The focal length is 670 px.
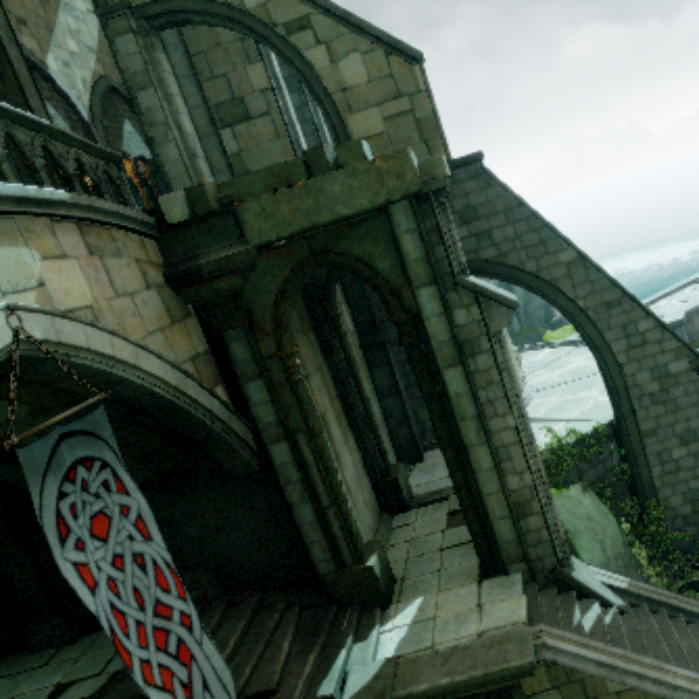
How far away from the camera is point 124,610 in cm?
822

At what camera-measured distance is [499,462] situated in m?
11.7

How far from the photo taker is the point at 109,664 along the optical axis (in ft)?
40.8

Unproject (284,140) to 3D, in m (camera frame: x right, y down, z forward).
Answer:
(-1.64, -5.81, 19.32)

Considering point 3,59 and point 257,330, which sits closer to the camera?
point 257,330

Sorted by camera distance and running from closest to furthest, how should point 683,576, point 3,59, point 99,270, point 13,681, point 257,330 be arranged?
point 99,270, point 257,330, point 13,681, point 683,576, point 3,59

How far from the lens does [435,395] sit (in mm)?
11815

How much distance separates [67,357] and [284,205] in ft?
13.6

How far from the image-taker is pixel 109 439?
892 centimetres

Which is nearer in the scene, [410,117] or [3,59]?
[410,117]

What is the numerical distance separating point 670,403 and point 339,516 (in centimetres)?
823

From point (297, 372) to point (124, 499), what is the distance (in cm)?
404

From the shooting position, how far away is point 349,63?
47.7ft

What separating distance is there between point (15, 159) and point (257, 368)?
840cm

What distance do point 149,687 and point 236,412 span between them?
515 cm

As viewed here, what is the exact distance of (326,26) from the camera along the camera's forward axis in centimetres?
1447

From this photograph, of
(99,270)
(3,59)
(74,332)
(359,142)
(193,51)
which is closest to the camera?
(74,332)

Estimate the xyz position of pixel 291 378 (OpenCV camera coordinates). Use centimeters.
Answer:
(-93, 52, 1211)

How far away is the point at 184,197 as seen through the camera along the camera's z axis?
11518 millimetres

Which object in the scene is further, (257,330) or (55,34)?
(55,34)

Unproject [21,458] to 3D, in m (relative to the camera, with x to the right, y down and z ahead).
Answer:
(-3.23, 1.11, 7.48)

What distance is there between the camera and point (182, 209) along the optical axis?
11.4m

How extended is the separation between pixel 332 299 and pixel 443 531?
5.89m
